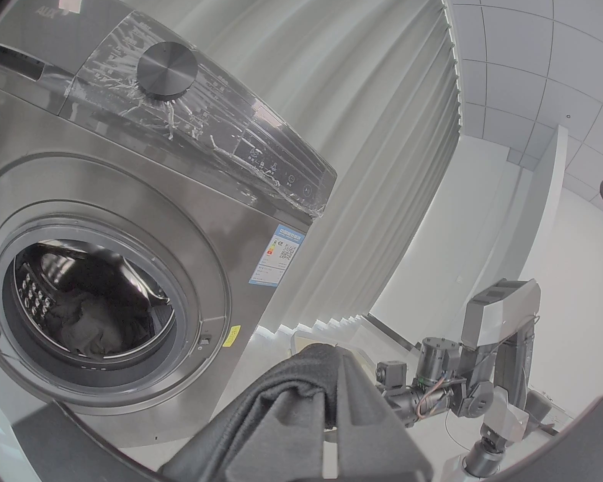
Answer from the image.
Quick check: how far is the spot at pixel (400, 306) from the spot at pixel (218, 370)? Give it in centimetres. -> About 235.9 centimetres
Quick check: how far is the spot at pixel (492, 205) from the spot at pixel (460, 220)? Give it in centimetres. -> About 46.1 centimetres
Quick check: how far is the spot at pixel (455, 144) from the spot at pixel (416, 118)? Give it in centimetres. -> About 157.2 centimetres
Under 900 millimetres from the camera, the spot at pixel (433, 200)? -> Nope
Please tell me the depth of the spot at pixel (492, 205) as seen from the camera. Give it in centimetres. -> About 168.0 centimetres
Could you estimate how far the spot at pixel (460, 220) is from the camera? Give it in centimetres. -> About 192.2 centimetres
